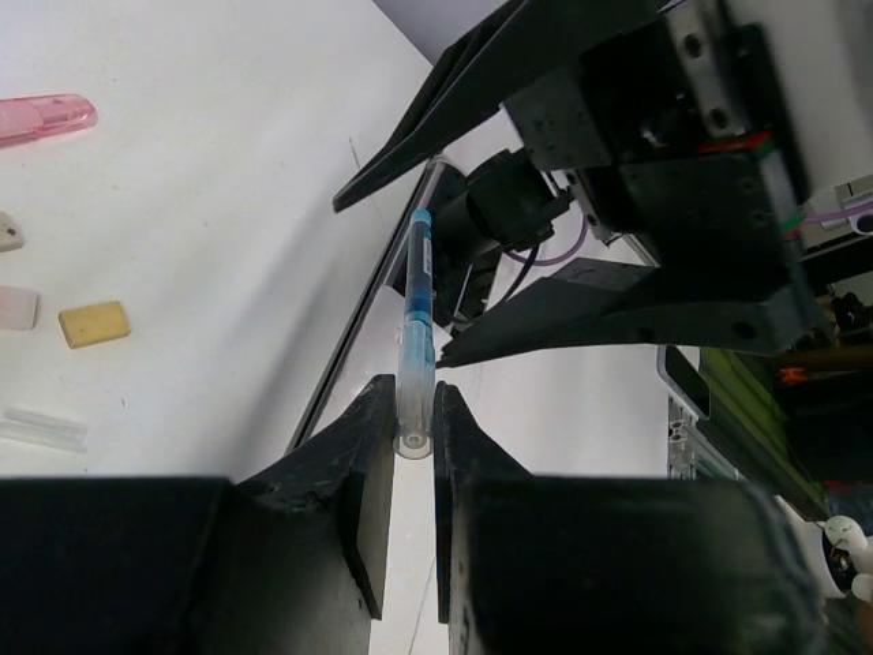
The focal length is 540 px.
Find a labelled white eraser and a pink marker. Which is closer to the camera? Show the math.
Labelled white eraser: at (17, 300), depth ≈ 30.1 cm
Pink marker: at (37, 116), depth ≈ 33.7 cm
Depths: 30.1 < 33.7
Closer: labelled white eraser
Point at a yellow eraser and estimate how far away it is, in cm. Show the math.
Pixel: (96, 324)
Endpoints: (90, 305), (99, 343)
Span in the image = √((99 − 90)² + (343 − 305)²) = 39 px
Actual span ≈ 2.3 cm
Distance from the camera = focal length × actual span / span in the image = 540 × 2.3 / 39 = 31.8 cm
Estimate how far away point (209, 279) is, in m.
0.391
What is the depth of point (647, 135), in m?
0.172
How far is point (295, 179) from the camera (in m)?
0.472
